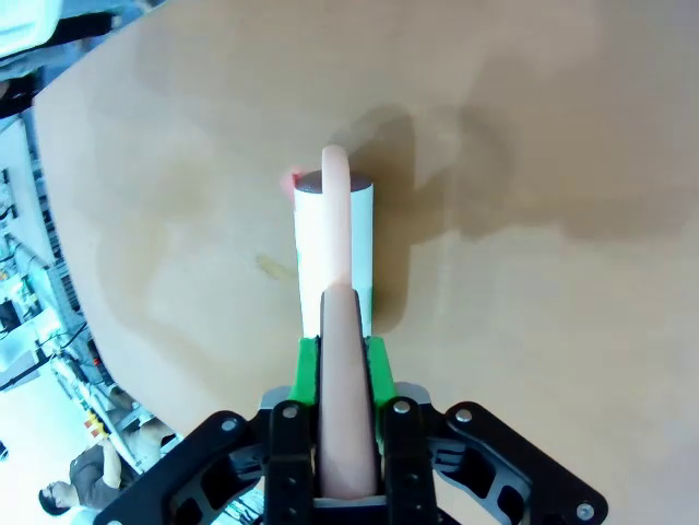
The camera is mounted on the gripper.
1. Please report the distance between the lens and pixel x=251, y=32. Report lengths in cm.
Around 22.5 centimeters.
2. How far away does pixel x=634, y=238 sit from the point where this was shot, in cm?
Around 15.0 centimeters.
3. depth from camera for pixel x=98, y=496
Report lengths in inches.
Around 70.0 inches.
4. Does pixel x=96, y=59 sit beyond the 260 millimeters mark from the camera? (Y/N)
Y.
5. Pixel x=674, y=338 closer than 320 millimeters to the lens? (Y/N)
Y.
